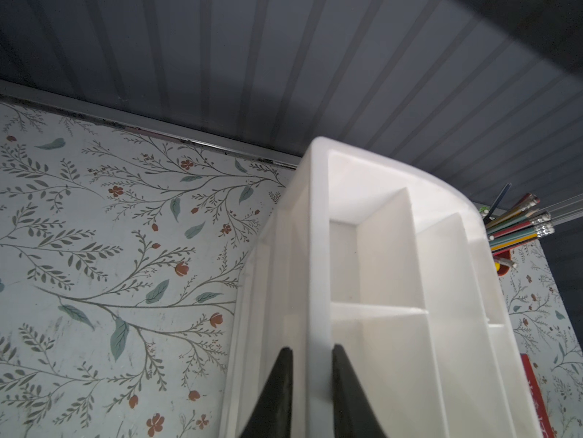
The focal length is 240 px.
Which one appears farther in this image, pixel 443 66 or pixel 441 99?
pixel 441 99

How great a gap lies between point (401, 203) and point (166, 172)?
12.95 inches

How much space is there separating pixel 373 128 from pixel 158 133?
34.4cm

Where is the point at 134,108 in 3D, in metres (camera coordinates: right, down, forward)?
(-0.240, -0.160, 0.396)

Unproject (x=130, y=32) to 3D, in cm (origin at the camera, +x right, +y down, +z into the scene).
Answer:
(-18.7, -20.4, 30.1)

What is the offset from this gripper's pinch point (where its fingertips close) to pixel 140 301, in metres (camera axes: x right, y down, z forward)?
(-0.183, 0.040, 0.206)

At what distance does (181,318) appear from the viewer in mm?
307

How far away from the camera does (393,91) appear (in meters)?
0.346

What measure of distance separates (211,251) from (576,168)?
73.6cm

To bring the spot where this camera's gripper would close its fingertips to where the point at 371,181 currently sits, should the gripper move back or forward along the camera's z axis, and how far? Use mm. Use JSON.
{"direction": "forward", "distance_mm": 61}

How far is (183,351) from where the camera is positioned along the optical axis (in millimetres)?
295

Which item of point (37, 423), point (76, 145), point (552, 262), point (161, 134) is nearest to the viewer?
point (37, 423)

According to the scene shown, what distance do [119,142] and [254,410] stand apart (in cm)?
40.0

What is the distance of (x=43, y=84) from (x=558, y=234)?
109.7 cm

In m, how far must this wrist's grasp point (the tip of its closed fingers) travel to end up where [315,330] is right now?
0.015

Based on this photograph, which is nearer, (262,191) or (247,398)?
(247,398)

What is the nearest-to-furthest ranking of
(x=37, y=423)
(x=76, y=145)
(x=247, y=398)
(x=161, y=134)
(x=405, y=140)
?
1. (x=247, y=398)
2. (x=37, y=423)
3. (x=76, y=145)
4. (x=161, y=134)
5. (x=405, y=140)

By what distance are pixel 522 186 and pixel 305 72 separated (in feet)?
1.908

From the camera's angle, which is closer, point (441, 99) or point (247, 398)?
point (247, 398)

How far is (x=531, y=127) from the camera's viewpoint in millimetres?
384

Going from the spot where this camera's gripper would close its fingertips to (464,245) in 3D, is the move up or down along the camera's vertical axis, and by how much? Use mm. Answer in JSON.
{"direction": "up", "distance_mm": 33}

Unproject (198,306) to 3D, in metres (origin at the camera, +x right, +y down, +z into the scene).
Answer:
(-0.115, 0.102, 0.317)

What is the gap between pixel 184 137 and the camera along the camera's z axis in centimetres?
40.6

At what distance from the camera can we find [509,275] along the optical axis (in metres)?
0.517

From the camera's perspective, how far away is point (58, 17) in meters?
0.293

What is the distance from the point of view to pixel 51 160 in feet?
1.074

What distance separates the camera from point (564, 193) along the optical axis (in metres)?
0.558
